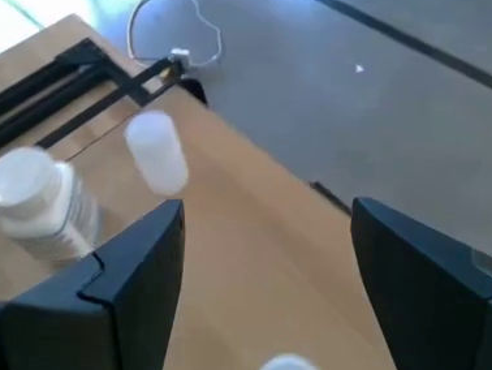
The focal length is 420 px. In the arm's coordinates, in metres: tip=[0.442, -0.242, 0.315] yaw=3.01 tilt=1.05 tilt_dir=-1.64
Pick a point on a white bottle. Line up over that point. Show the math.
White bottle: pixel (46, 206)
Where the gripper would land: (285, 364)
Error right in the image ≈ -0.128 m
Error up in the image ≈ 0.068 m
Image right, in the arm's axes = (cos(yaw), sin(yaw)) = (cos(3.01), sin(3.01)) = (-0.991, 0.131)
Image up, in the arm's axes = (-sin(yaw), cos(yaw)) = (-0.131, -0.991)
Move = error right × image right + error up × image up = -0.128 × (-0.991, 0.131) + 0.068 × (-0.131, -0.991) = (0.118, -0.084) m
Target = tip + move = (0.442, -0.242) + (0.118, -0.084) = (0.560, -0.326) m
Distance to move = √(0.118² + (-0.084)²) = 0.145 m
Lined up before moving (within 0.02 m)? 0.145 ≥ 0.02, so no
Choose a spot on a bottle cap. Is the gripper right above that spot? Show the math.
Bottle cap: pixel (22, 175)
Where the gripper would land: (285, 364)
Error right in the image ≈ -0.140 m
Error up in the image ≈ 0.080 m
Image right, in the arm's axes = (cos(yaw), sin(yaw)) = (cos(3.01), sin(3.01)) = (-0.991, 0.131)
Image up, in the arm's axes = (-sin(yaw), cos(yaw)) = (-0.131, -0.991)
Move = error right × image right + error up × image up = -0.140 × (-0.991, 0.131) + 0.080 × (-0.131, -0.991) = (0.128, -0.098) m
Target = tip + move = (0.442, -0.242) + (0.128, -0.098) = (0.570, -0.340) m
Distance to move = √(0.128² + (-0.098)²) = 0.161 m
Lined up (within 0.02 m)? 0.161 ≥ 0.02, so no
